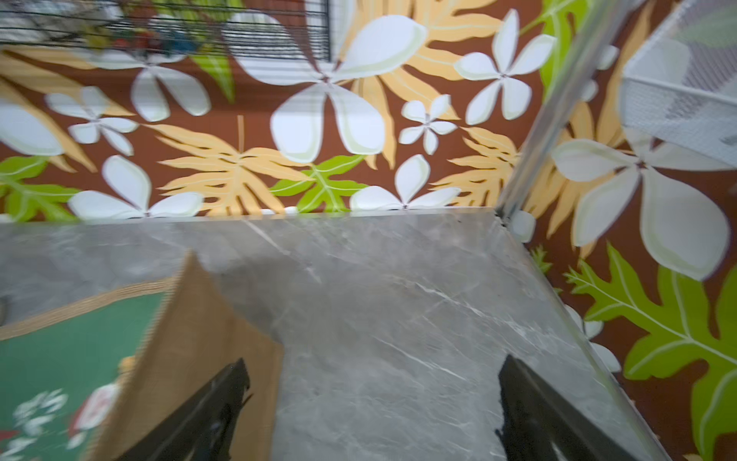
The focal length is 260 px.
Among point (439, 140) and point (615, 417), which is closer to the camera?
point (615, 417)

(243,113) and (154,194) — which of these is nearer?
(243,113)

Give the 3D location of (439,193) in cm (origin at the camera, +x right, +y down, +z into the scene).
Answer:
(15.3, -7.1, 54.4)

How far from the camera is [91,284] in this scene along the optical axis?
0.37m

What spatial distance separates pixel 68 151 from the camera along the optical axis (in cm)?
40.5

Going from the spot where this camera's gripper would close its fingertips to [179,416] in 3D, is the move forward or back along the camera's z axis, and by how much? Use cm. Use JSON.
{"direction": "back", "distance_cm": 2.6}

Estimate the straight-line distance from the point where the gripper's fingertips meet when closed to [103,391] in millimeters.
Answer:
225

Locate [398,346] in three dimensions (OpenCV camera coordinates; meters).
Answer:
(0.041, 0.142, 0.338)

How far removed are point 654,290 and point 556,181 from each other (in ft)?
0.68

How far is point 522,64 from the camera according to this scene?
0.40 meters

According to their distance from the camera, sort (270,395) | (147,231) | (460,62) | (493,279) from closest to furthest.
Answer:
(270,395) → (460,62) → (493,279) → (147,231)

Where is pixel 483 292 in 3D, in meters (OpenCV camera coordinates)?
(0.182, 0.090, 0.403)

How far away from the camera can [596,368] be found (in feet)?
1.09

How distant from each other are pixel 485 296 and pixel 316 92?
387 mm

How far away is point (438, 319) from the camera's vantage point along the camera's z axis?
1.200 ft

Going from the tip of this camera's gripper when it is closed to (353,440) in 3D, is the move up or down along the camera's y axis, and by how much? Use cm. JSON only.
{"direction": "down", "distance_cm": 15.3}

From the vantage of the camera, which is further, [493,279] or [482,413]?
[493,279]

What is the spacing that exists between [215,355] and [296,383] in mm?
119

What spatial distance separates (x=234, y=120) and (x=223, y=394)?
1.357 ft

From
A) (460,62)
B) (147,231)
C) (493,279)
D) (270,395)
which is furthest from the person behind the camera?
(147,231)

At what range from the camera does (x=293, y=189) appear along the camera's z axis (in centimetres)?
49.5

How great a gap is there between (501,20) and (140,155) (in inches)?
22.91

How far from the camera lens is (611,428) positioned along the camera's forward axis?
28.7 centimetres

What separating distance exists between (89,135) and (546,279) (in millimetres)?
802

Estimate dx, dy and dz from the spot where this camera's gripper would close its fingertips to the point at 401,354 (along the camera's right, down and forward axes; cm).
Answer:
(4.3, 9.7, 23.6)

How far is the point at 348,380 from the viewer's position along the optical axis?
0.31 m

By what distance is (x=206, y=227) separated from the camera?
46.2 cm
